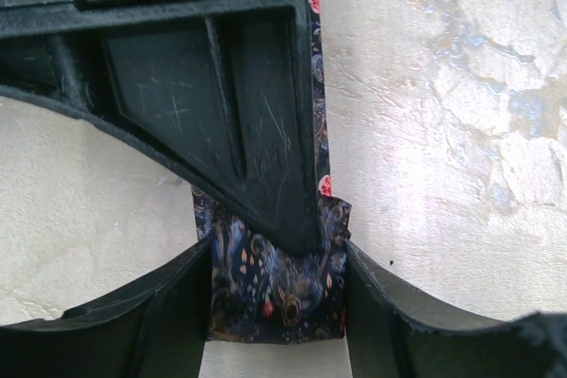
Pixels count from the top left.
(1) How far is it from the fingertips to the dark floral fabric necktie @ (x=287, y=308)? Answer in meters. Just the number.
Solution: 0.035
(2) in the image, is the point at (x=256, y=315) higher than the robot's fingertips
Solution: no
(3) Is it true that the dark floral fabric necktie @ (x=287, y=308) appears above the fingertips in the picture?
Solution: no
